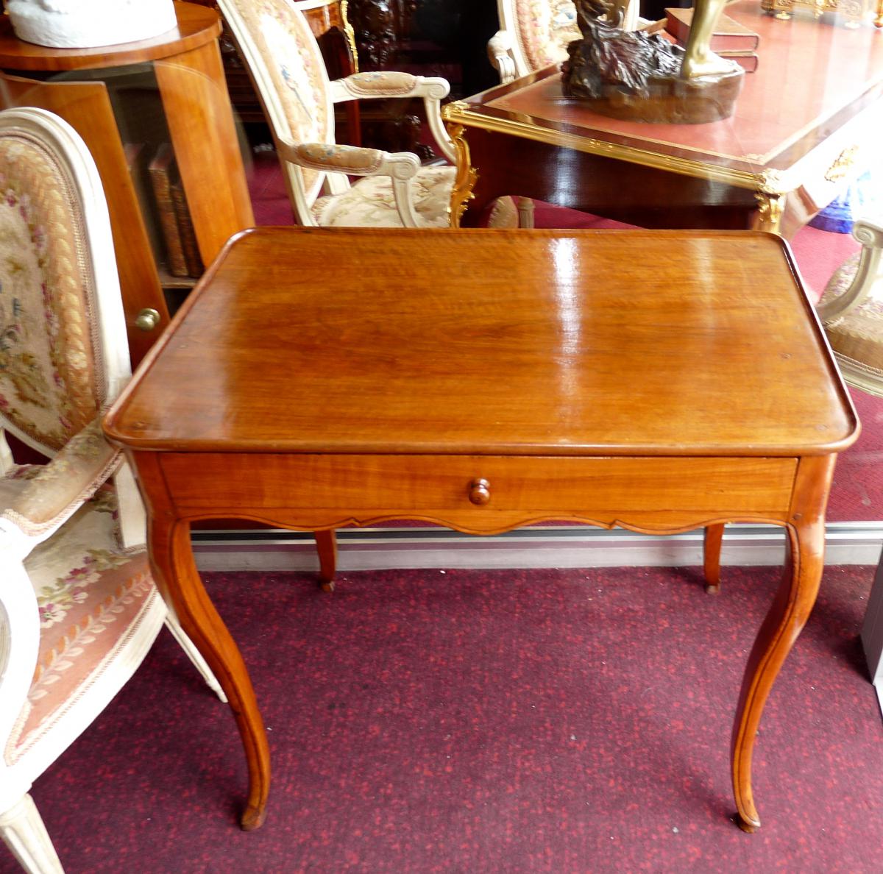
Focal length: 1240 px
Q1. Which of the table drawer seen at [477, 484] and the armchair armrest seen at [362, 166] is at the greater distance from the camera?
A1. The armchair armrest.

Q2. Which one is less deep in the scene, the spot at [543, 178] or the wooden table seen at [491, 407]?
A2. The wooden table seen at [491, 407].

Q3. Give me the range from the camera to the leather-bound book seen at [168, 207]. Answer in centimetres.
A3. Around 203.2 centimetres.

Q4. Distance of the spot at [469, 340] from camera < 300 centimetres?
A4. Yes.

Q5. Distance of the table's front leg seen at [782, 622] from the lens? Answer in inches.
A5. Around 63.4 inches.

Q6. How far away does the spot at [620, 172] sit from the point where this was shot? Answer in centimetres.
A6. Around 205.2 centimetres.

